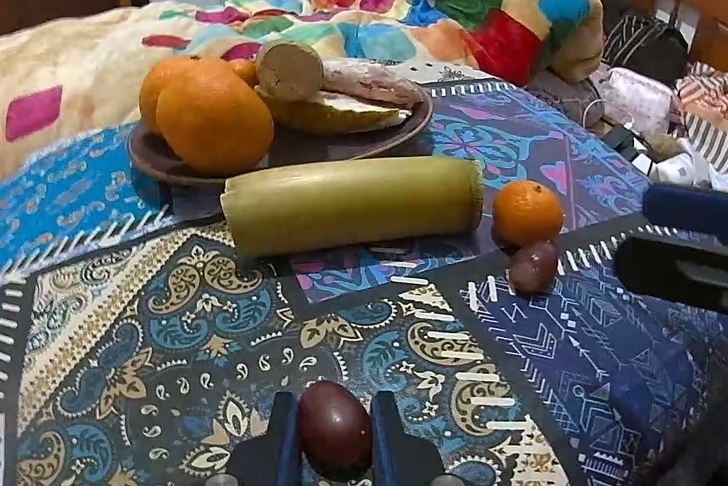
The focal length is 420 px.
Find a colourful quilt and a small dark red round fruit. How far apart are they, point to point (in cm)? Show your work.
Colourful quilt: pixel (36, 87), depth ≈ 42.7 cm
Small dark red round fruit: pixel (333, 421), depth ≈ 11.0 cm
Difference in the image plane ≈ 53.9 cm
Depth difference = 42.7 - 11.0 = 31.7 cm
Distance = √(difference in the image plane² + depth difference²) = √(53.9² + 31.7²) = 62.5 cm
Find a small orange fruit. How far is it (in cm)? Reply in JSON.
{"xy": [527, 214], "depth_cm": 16.5}
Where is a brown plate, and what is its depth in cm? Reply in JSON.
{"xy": [292, 146], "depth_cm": 23.2}
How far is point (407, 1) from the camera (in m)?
0.701
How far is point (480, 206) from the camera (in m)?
0.169
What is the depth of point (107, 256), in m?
0.184
